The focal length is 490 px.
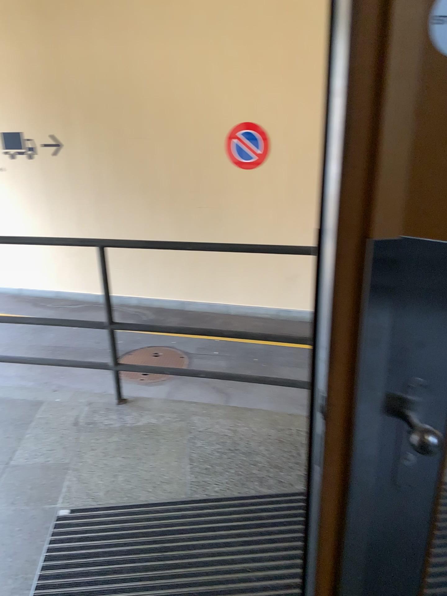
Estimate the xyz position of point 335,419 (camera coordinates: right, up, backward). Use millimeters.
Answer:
(195, -221, -852)

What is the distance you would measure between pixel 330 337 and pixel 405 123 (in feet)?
1.11

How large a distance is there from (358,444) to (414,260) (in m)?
0.35

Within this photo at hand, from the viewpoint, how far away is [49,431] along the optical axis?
2.51 meters

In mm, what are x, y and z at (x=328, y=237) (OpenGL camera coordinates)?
(162, 83, -754)

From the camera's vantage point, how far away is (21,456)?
2326mm

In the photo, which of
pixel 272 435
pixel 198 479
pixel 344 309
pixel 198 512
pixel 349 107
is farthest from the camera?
pixel 272 435

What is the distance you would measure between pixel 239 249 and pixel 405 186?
1.66 metres

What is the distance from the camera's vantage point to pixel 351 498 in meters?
0.91

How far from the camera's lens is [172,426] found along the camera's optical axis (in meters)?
2.54

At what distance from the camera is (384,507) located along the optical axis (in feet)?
3.04

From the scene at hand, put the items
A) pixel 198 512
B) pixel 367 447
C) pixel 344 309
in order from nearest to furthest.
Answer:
pixel 344 309, pixel 367 447, pixel 198 512

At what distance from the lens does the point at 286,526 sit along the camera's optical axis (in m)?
1.87

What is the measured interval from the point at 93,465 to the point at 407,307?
1887 mm

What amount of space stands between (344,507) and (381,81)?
2.39 feet

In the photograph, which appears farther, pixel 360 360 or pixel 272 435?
pixel 272 435

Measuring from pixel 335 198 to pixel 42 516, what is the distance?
1858 millimetres

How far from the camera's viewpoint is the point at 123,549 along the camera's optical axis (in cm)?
182

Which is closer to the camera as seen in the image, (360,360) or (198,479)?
(360,360)

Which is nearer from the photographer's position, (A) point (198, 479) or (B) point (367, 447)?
(B) point (367, 447)

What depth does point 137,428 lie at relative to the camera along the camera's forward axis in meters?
2.52

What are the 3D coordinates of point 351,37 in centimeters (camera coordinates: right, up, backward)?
(17, 33, -65)

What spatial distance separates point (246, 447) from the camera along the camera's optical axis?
7.74ft
